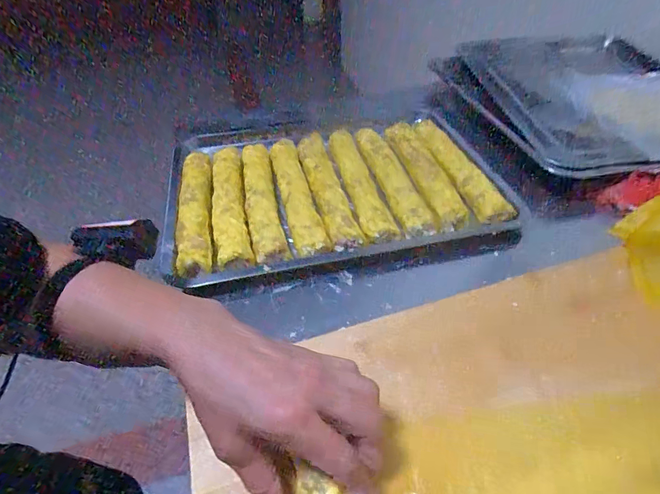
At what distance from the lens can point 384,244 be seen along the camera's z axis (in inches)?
17.54

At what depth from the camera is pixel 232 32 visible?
1.461 ft

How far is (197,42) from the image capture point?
0.500 m

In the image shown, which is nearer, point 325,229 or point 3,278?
point 3,278

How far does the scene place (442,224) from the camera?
1.549 ft

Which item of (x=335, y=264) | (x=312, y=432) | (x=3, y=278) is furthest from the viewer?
(x=335, y=264)

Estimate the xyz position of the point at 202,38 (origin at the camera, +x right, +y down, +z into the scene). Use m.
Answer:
(-0.157, -0.257, 0.490)

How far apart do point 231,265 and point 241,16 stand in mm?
259

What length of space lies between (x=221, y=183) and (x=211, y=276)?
0.153m

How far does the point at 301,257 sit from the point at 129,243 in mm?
170

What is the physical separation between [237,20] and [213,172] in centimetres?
19.2

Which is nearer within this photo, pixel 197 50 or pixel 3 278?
pixel 3 278

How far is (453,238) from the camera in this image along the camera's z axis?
452 mm

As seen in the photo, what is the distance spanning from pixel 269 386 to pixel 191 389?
5.0 centimetres

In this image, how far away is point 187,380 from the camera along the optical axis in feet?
0.815

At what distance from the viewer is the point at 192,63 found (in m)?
0.535

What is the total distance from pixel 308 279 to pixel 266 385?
0.622 ft

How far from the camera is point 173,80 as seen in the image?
56.5 centimetres

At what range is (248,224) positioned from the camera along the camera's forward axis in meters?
0.462

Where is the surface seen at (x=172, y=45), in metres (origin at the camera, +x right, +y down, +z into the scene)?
(-0.205, -0.262, 0.517)

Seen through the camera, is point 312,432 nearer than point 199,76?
Yes

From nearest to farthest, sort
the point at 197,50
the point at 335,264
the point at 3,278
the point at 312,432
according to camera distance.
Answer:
the point at 312,432 → the point at 3,278 → the point at 335,264 → the point at 197,50

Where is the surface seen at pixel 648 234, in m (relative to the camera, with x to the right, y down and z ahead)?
(0.334, -0.013, 0.418)
